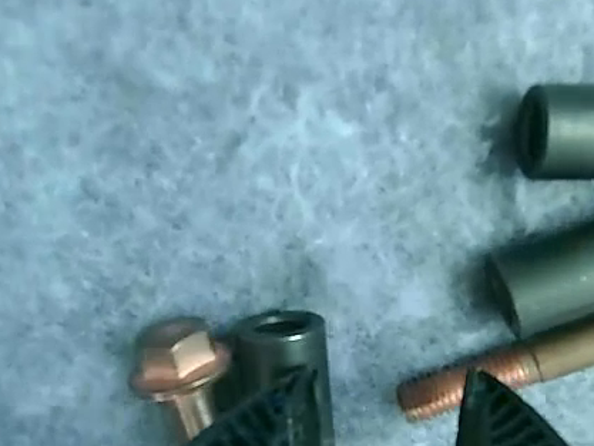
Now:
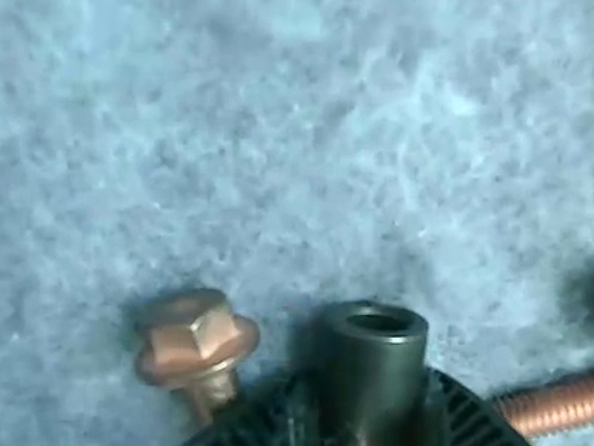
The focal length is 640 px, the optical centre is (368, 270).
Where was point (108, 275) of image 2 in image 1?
[48, 298]
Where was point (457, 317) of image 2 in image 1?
[361, 313]
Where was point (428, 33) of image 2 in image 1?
[305, 70]
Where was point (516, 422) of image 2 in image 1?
[420, 403]
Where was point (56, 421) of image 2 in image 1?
[14, 432]
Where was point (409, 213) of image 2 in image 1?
[308, 224]
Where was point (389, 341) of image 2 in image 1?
[289, 339]
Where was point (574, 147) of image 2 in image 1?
[445, 157]
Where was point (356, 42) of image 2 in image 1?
[245, 81]
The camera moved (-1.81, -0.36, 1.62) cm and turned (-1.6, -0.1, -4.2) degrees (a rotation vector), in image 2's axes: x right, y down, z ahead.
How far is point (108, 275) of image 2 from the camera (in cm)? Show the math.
Match in image 1: (48, 298)
Lens distortion: small
With the camera's turn undone = (48, 298) rotated by (1.6, 0.1, 4.2) degrees = (49, 257)
Parallax in x = 49 - 108 = -59 px
Pixels from centre = 49 - 368 = -319 px
Depth = (focal length · move right - pixels from centre · move ahead) / parallax = (640 · (-1.81) - (-319) · 1.62) / (-59) = (-1158.4 - (-516.78)) / (-59) = -641.62 / (-59) = 10.9 cm
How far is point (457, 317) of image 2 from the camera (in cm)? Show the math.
Match in image 1: (361, 313)
Lens distortion: small
With the camera's turn undone = (361, 313) rotated by (1.6, 0.1, 4.2) degrees = (360, 295)
Parallax in x = 360 - 457 = -97 px
Pixels from centre = 360 - 368 = -8 px
Depth = (focal length · move right - pixels from centre · move ahead) / parallax = (640 · (-1.81) - (-8) · 1.62) / (-97) = (-1158.4 - (-12.96)) / (-97) = -1145.44 / (-97) = 11.8 cm
